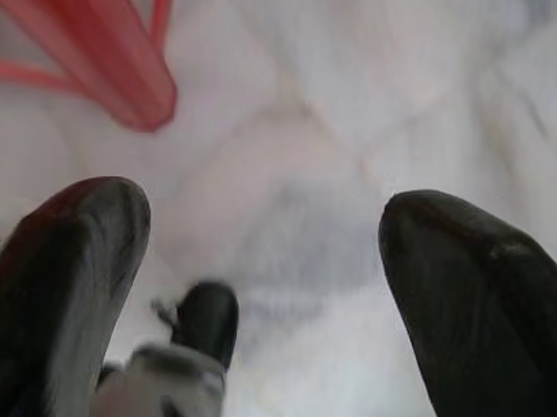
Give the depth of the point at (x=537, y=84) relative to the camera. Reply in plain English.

Along the camera's viewing axis, the point at (x=537, y=84) is 68.0 centimeters out.

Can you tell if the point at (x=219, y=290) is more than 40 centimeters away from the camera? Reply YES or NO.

YES

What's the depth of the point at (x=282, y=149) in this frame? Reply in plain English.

The range from the camera to the point at (x=282, y=149) is 65.2 centimeters.

